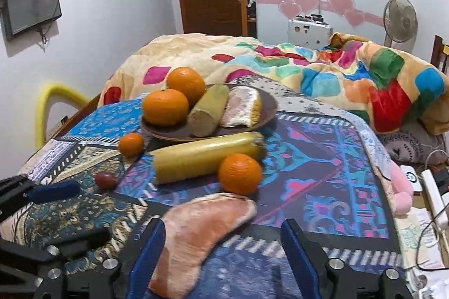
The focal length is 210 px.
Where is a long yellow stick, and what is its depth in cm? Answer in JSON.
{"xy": [208, 155], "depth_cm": 18.7}
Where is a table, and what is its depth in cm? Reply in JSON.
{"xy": [344, 184], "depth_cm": 18.1}
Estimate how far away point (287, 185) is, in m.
0.189
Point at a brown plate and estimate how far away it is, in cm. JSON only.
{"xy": [264, 117], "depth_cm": 25.1}
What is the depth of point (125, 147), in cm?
22.7
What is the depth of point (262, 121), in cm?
23.3
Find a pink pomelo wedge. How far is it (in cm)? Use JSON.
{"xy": [200, 238], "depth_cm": 13.8}
